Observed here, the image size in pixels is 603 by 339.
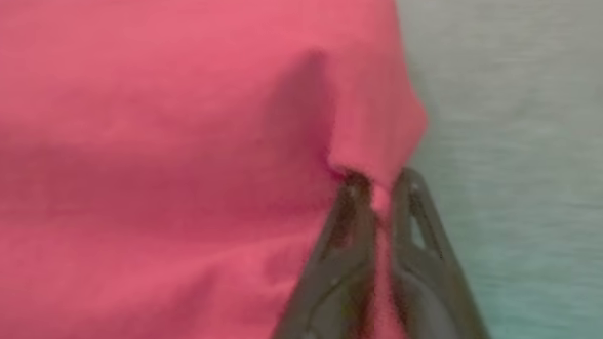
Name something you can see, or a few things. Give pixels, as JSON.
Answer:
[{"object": "red cloth", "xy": [55, 165]}]

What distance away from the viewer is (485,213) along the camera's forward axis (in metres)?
0.149

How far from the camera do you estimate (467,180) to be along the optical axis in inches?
6.09

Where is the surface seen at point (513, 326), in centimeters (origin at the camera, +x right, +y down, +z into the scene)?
(5.7, 4.3, 13.2)

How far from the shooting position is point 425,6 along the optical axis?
0.196 metres

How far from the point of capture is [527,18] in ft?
0.613

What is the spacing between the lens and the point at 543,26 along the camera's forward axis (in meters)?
0.184

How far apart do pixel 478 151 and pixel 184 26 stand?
107 mm

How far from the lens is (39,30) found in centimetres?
19.1

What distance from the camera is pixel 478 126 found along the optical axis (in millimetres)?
164

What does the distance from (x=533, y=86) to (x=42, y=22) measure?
0.584 ft

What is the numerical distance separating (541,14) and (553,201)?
0.275 ft

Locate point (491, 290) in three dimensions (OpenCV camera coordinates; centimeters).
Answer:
(5.3, 3.4, 13.7)

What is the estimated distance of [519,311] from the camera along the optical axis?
0.133 meters

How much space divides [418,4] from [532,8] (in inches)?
1.81
